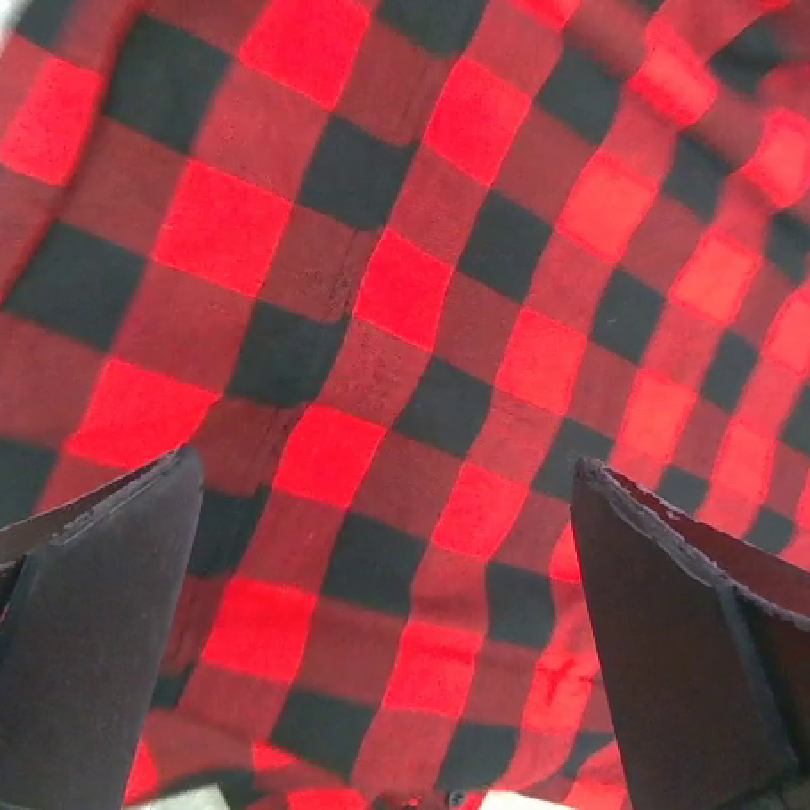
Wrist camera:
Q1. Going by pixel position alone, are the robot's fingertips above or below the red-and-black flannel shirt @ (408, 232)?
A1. Below.

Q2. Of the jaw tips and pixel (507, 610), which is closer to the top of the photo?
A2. The jaw tips.

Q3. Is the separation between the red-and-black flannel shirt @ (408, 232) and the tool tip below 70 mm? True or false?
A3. False.

